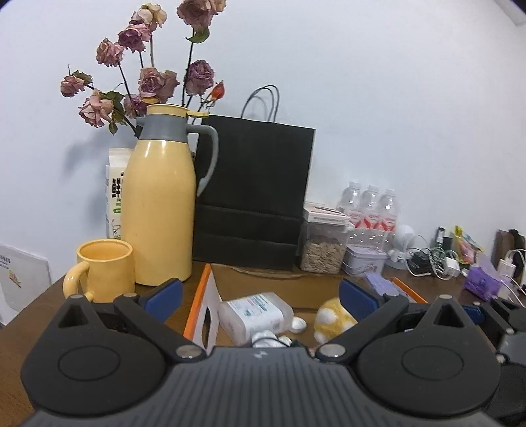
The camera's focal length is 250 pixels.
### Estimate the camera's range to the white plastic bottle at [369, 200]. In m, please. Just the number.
0.651

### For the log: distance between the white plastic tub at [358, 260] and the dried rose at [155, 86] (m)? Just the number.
0.581

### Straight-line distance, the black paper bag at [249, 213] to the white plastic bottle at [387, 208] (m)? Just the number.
0.414

